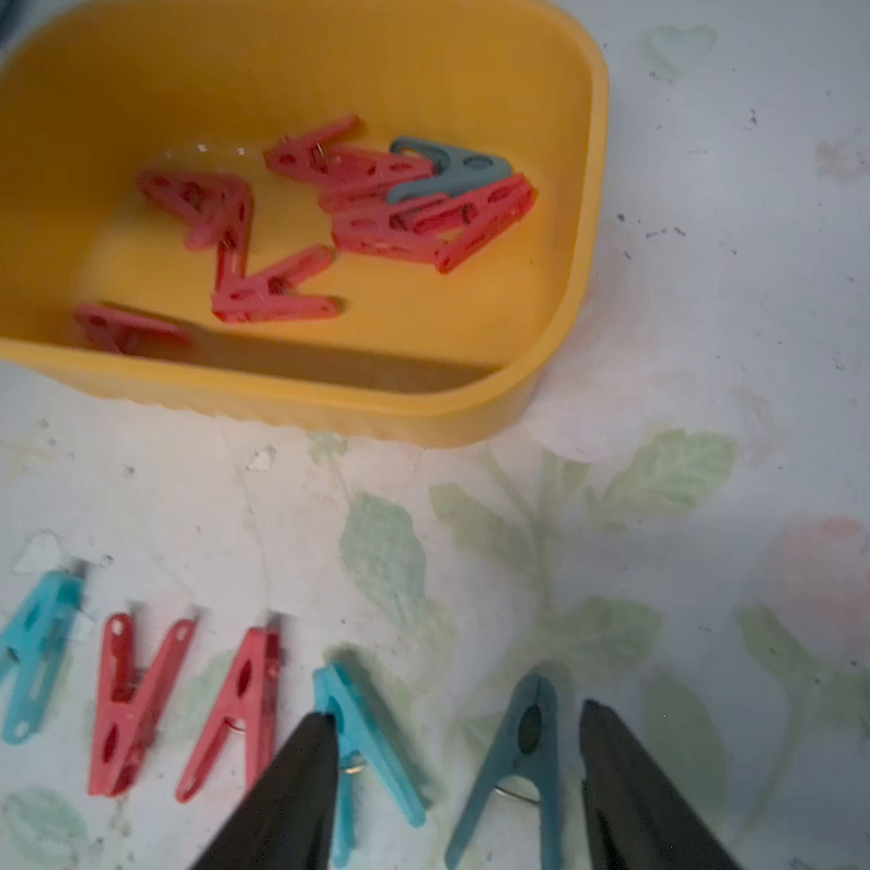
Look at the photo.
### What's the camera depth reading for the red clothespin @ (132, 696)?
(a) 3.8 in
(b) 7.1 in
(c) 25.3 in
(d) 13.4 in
b

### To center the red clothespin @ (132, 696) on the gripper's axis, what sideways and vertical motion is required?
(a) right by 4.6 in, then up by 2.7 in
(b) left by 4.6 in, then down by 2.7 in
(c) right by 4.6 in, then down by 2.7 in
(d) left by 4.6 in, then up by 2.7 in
b

